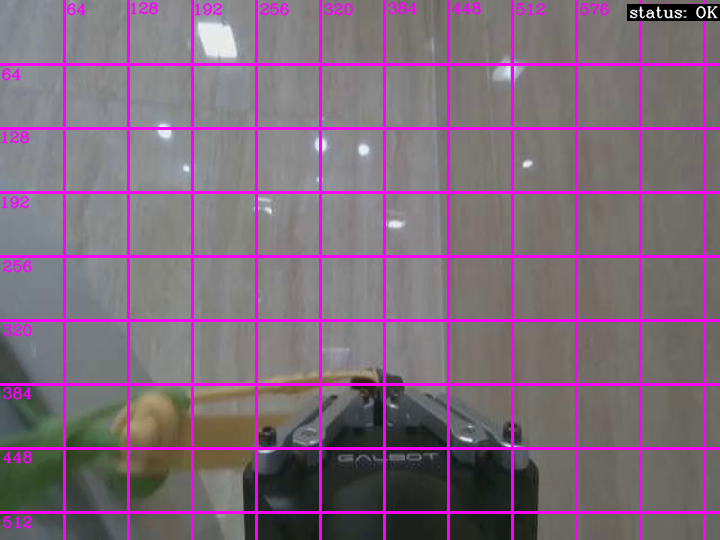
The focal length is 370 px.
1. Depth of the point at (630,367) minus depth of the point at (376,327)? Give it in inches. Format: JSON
{"result_in": -16.4}
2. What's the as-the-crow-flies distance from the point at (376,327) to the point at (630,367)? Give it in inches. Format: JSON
{"result_in": 18.0}
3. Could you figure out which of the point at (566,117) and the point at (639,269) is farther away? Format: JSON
{"result": "point at (566,117)"}
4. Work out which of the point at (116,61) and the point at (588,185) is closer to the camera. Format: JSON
{"result": "point at (588,185)"}
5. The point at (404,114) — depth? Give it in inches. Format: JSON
{"result_in": 32.1}
